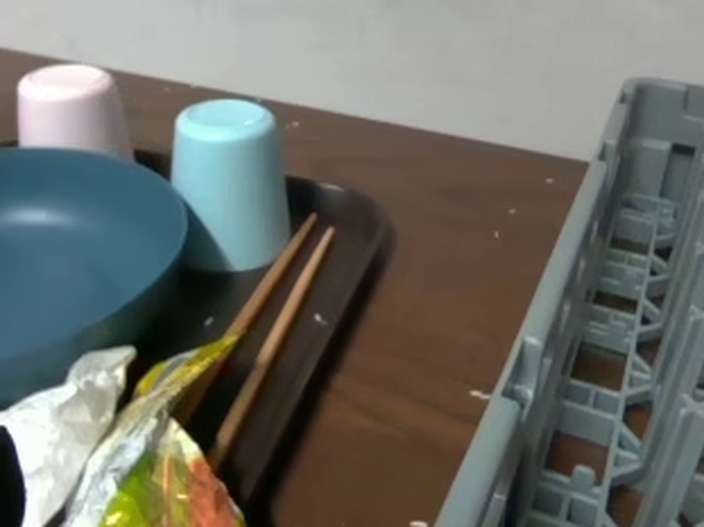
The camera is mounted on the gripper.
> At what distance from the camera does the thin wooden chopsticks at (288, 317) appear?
That's 39.2 centimeters.
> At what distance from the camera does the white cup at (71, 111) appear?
That's 44.9 centimeters.
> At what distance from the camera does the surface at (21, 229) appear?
That's 44.8 centimeters.
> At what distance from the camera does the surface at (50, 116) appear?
That's 44.9 centimeters.
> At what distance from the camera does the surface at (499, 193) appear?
That's 54.3 centimeters.
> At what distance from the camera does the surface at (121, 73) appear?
That's 73.0 centimeters.
